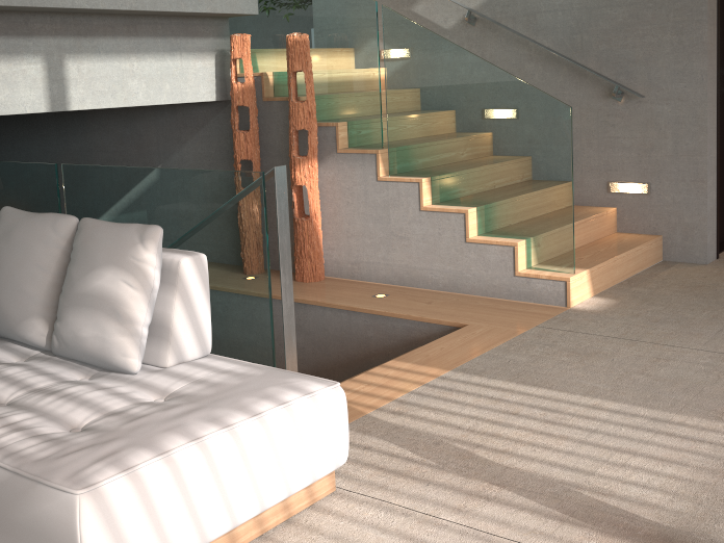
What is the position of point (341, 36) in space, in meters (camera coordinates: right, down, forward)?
(-0.13, -1.52, 5.86)

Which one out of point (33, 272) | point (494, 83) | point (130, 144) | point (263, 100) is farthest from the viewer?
point (130, 144)

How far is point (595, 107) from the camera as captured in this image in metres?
6.27

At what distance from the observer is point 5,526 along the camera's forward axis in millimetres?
2421

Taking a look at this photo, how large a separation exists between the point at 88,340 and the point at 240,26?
379 cm

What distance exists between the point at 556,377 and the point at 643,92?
281 cm

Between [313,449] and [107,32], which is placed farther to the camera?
[107,32]

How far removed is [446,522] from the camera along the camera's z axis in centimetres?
282

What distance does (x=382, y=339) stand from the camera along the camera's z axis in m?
5.31

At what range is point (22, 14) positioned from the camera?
201 inches

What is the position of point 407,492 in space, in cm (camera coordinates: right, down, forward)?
(15, 71, 303)

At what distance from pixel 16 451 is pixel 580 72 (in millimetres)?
4894

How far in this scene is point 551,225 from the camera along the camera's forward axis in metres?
5.19

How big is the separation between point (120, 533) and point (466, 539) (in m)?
0.99

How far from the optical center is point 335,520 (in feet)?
9.41

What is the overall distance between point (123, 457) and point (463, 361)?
2201mm

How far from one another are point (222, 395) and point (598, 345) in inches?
88.0

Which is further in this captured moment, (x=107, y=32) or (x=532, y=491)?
(x=107, y=32)

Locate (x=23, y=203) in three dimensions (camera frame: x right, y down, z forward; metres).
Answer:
(-1.70, -0.34, 4.64)

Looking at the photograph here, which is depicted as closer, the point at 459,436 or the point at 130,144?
the point at 459,436

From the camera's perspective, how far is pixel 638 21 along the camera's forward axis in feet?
19.6

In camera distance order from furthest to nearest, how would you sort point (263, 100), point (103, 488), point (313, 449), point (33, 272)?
point (263, 100) > point (33, 272) > point (313, 449) > point (103, 488)

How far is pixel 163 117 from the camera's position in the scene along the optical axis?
6941mm
